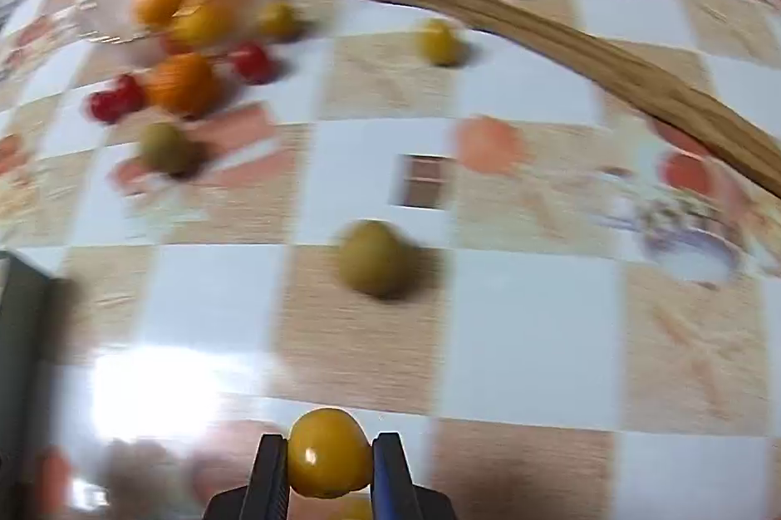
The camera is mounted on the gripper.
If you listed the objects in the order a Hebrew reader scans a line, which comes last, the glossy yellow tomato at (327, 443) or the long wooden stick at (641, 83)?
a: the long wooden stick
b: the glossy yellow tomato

b: the glossy yellow tomato

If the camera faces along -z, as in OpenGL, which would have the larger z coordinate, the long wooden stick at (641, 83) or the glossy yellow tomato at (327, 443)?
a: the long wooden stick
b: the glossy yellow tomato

b: the glossy yellow tomato

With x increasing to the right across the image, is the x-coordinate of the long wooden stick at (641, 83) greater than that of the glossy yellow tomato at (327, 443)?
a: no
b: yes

b: yes

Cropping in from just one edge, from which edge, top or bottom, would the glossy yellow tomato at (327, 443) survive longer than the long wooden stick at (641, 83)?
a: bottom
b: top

b: top

